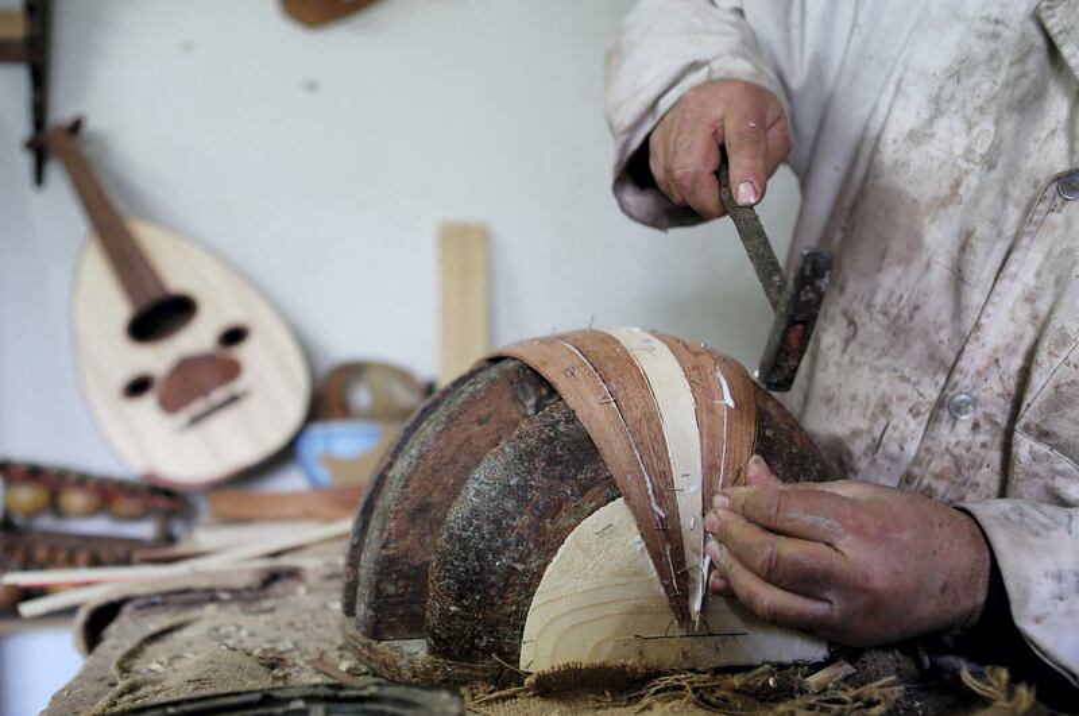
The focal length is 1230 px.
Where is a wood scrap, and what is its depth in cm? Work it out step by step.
Pixel: (159, 571)
Opposite edges: (0, 581), (348, 530)
Span in pixels = sqrt((348 - 0)^2 + (581 - 530)^2) = 352 px
Real span ≈ 42.9 cm
Depth = focal length * real span / span in pixels = 1230 * 42.9 / 352 = 149.9 cm
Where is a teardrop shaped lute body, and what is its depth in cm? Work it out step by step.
Pixel: (177, 347)
Opposite edges: (45, 134), (250, 465)
Span in pixels = sqrt((250 - 45)^2 + (465 - 134)^2) = 389 px
Real span ≈ 55.1 cm
Depth = focal length * real span / span in pixels = 1230 * 55.1 / 389 = 174.2 cm
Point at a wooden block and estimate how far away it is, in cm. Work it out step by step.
Pixel: (463, 298)
Opposite edges: (460, 374), (465, 224)
Span in pixels = sqrt((465 - 460)^2 + (374 - 224)^2) = 150 px
Real span ≈ 22.3 cm
Depth = focal length * real span / span in pixels = 1230 * 22.3 / 150 = 182.9 cm
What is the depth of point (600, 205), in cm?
185.2
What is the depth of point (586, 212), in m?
1.852
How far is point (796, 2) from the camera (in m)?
1.165
